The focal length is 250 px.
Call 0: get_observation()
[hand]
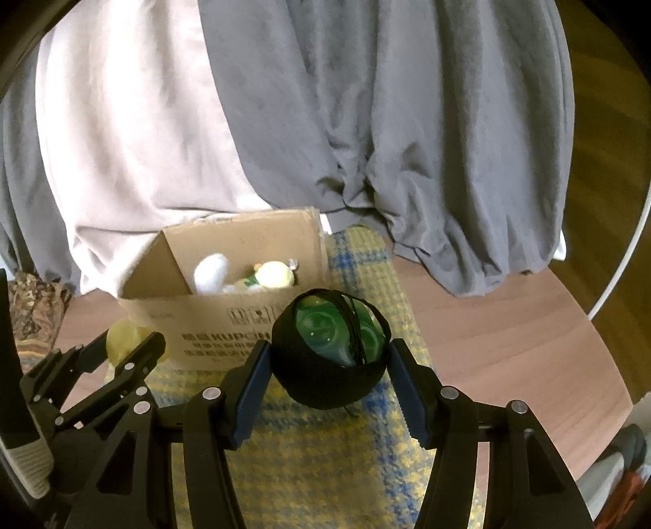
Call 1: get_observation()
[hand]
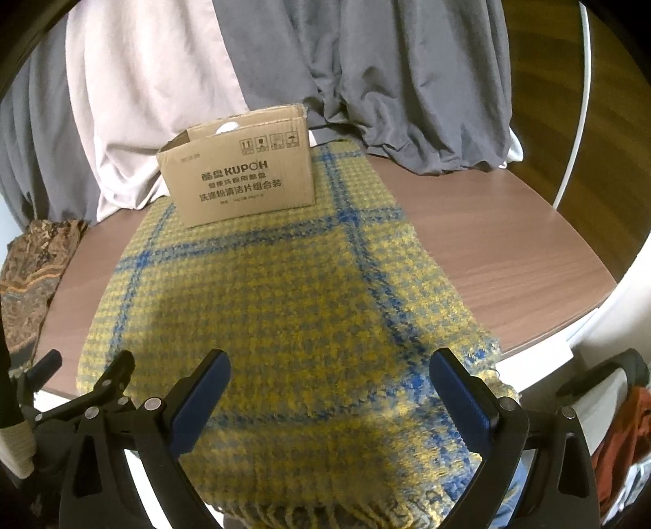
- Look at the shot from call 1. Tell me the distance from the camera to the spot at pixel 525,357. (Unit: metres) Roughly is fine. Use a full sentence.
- The camera is separated from the spot at pixel 525,357 by 0.21 metres.
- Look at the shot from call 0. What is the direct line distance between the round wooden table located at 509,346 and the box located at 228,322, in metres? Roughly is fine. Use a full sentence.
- Measured in 3D, the distance from the round wooden table located at 509,346 to the box located at 228,322 is 0.40 metres.
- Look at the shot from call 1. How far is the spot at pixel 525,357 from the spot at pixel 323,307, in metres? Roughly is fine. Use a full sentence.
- The estimated distance from the spot at pixel 323,307 to the spot at pixel 525,357 is 0.24 metres.
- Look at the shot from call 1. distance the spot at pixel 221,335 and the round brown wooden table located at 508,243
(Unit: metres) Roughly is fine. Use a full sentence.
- A string stretched from the spot at pixel 221,335 to the round brown wooden table located at 508,243 would measure 0.43 metres.
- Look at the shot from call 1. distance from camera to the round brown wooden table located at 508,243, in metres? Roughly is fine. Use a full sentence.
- Measured from the camera, the round brown wooden table located at 508,243 is 0.32 metres away.
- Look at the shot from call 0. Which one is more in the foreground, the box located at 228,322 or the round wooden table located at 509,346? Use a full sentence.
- Of the box located at 228,322 and the round wooden table located at 509,346, the shallower in depth is the box.
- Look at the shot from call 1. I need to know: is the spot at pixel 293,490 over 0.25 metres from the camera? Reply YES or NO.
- NO
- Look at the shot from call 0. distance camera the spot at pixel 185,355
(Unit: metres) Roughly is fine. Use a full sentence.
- The camera depth at the spot at pixel 185,355 is 0.27 metres.
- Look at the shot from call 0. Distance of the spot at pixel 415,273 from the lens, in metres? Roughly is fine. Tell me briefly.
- The depth of the spot at pixel 415,273 is 0.45 metres.
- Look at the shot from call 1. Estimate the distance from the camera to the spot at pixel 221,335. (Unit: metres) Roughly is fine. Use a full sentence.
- The spot at pixel 221,335 has a depth from the camera of 0.25 metres.
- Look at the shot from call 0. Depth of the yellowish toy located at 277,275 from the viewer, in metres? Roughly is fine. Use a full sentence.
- In camera coordinates, the yellowish toy located at 277,275 has a depth of 0.33 metres.
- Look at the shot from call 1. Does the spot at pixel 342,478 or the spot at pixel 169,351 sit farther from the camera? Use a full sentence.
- When the spot at pixel 342,478 and the spot at pixel 169,351 are compared by camera distance, the farther is the spot at pixel 169,351.
